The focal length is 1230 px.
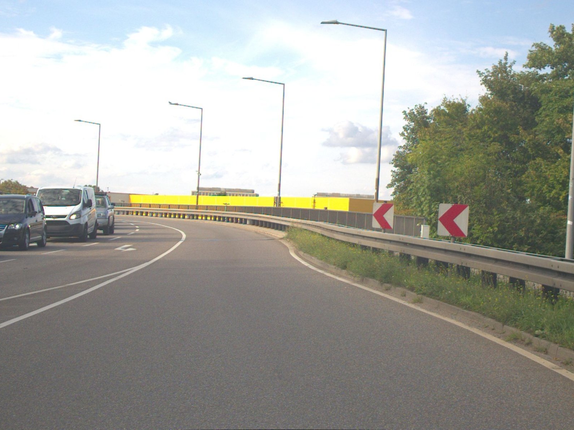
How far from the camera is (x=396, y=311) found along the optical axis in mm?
16465

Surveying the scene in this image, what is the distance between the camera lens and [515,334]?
44.3 feet

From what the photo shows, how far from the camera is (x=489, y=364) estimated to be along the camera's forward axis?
37.4 ft

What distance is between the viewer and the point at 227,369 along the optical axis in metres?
10.8

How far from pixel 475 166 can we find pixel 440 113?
18.3 meters

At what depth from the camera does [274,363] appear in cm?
1118

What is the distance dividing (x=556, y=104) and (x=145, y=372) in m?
36.8

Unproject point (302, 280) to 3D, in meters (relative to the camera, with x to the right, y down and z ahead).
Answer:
(0.29, 1.18, 22.40)

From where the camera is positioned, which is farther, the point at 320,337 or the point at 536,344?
the point at 320,337

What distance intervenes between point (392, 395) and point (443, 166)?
27198 mm

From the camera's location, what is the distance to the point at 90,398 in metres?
9.13

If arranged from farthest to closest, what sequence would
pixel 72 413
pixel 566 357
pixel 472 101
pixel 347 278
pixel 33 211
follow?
pixel 472 101
pixel 33 211
pixel 347 278
pixel 566 357
pixel 72 413

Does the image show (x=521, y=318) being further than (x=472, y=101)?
No

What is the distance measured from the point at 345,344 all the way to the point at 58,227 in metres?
30.1

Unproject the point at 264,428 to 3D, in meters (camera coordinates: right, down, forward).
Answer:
(-0.15, 1.40, 8.14)

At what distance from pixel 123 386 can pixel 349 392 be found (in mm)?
1786

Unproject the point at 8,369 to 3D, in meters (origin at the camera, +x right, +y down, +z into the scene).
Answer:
(-2.44, 1.34, 10.74)

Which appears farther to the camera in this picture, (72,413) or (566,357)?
(566,357)

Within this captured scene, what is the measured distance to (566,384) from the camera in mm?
10164

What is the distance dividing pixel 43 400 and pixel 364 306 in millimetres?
8726

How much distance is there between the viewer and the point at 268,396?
9283 millimetres

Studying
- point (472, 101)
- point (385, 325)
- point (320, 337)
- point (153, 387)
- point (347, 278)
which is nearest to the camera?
point (153, 387)

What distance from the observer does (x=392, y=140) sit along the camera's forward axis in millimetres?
49736
